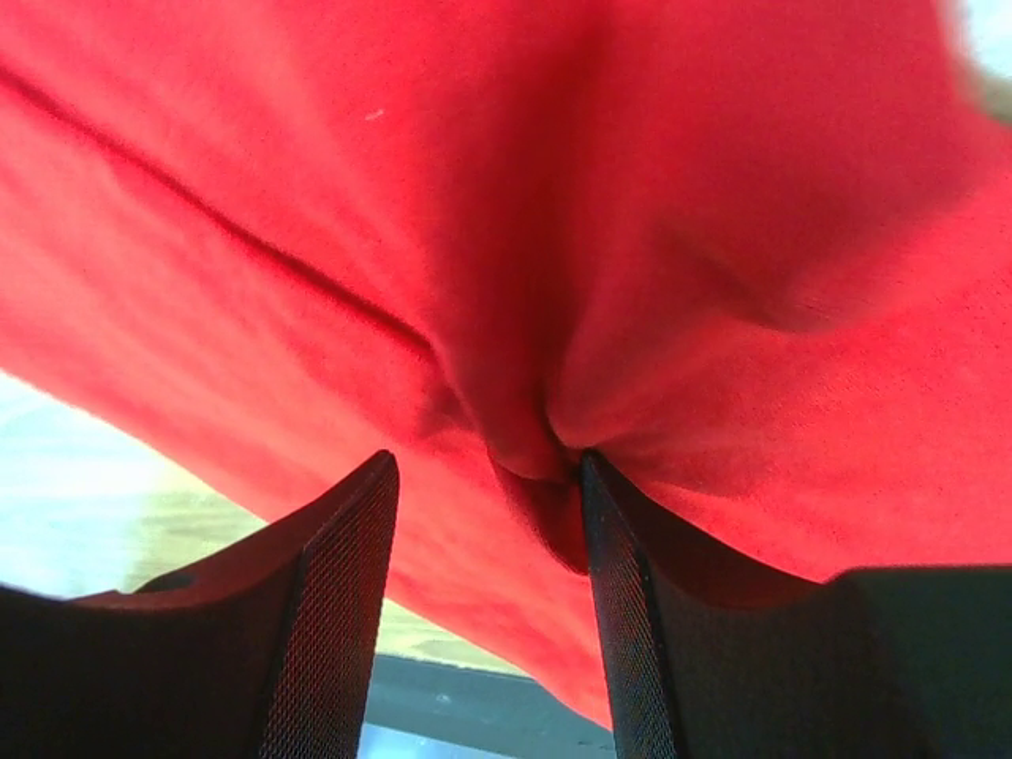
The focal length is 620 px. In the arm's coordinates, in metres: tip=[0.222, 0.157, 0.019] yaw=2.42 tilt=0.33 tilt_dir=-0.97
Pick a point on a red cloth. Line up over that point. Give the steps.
Red cloth: at (690, 237)
Spot straight below the gripper: (488, 456)
Offset right in the image ≈ 0.035 m
Offset up in the image ≈ 0.065 m
Image right, in the arm's axes = (cos(yaw), sin(yaw)) = (cos(2.42), sin(2.42)) = (-0.751, 0.661)
Image up, in the arm's axes = (-sin(yaw), cos(yaw)) = (-0.661, -0.751)
Move = offset right * image right + offset up * image up = 0.035 * (-0.751, 0.661) + 0.065 * (-0.661, -0.751) = (-0.069, -0.026) m
Goal = tip + move = (0.222, 0.157) + (-0.069, -0.026) = (0.153, 0.131) m
Length of the move = sqrt((-0.069)^2 + (-0.026)^2) = 0.074 m
Lined up before moving (within 0.02 m)? 0.074 >= 0.02, so no
